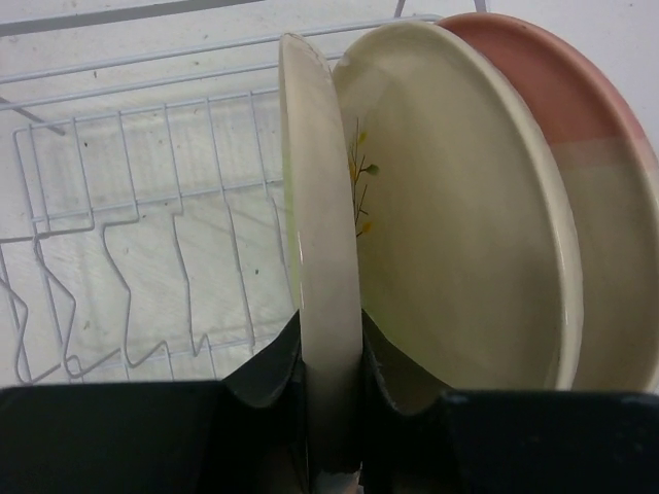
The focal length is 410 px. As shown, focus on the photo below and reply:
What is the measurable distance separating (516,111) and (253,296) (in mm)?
237

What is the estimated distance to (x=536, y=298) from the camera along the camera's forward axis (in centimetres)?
11.8

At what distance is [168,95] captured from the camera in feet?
0.965

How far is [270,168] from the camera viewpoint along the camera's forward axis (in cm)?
30.2

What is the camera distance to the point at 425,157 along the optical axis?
156 millimetres

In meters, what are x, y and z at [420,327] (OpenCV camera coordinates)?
(0.034, 0.030, 0.164)

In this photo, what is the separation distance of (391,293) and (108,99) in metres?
0.257

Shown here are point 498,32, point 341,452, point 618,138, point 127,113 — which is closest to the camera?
point 341,452

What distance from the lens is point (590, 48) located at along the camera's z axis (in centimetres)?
30.7

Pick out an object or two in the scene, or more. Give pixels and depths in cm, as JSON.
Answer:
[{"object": "pink plate", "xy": [608, 196], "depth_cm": 12.5}]

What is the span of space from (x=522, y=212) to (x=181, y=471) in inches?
4.41

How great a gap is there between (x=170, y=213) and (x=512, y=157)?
253 mm

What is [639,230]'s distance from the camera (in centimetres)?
11.7

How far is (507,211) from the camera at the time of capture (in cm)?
12.4

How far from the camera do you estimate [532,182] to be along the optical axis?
113 mm

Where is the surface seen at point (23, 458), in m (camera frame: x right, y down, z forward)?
(-0.024, 0.016, 0.031)

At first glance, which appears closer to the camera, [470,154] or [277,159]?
[470,154]

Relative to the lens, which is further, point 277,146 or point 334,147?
point 277,146
